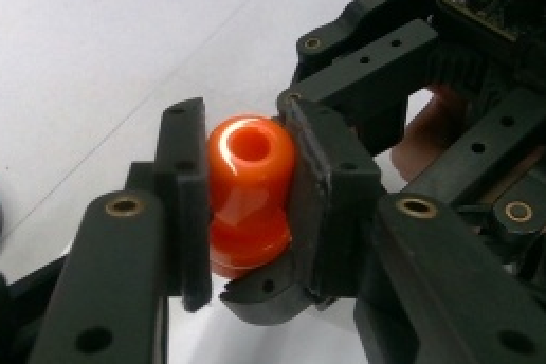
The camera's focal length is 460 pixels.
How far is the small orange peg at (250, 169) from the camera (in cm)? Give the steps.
Physical span: about 3.4 cm
Endpoints: (250, 117), (250, 267)
Span in pixels = 267 - 117 = 150 px
Depth = focal length * physical span / span in pixels = 460 * 3.4 / 150 = 10.4 cm
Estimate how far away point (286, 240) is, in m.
0.104
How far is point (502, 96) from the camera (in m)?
0.122
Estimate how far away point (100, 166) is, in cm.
21.5
